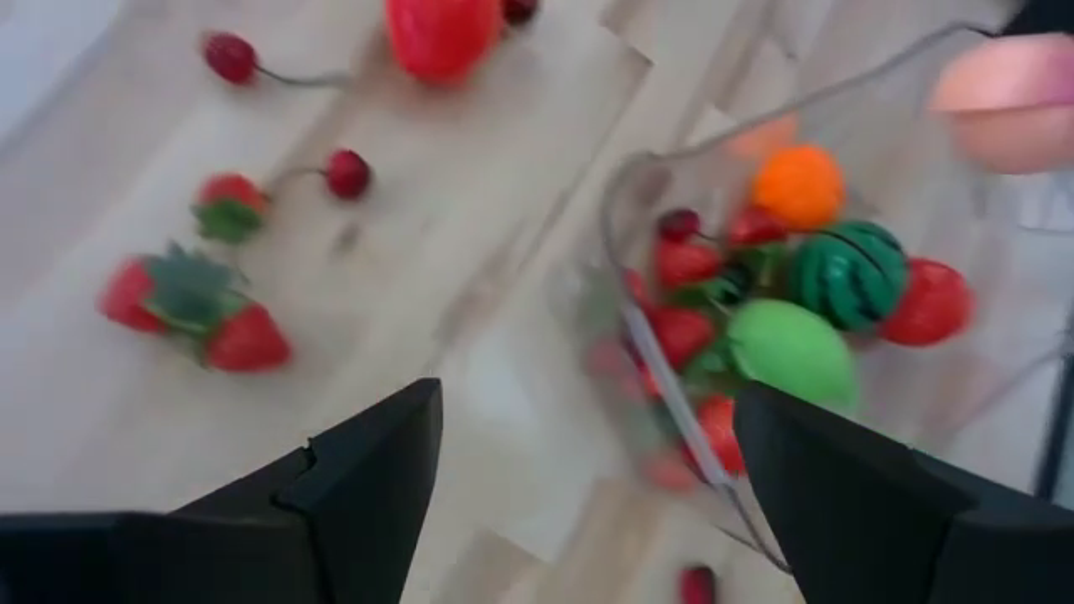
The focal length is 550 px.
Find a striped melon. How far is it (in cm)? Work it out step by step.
Pixel: (846, 274)
Edges: (801, 242), (898, 301)
Apparent span = √((898 − 801)² + (301 − 242)²) = 114 px
Physical span ≈ 5.8 cm
Distance = focal length × physical span / apparent span = 550 × 5.8 / 114 = 28.0 cm
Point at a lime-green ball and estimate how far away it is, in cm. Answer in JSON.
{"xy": [792, 353], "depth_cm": 27.3}
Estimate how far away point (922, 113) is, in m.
0.398
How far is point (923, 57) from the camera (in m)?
0.409
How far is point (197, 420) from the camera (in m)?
0.240
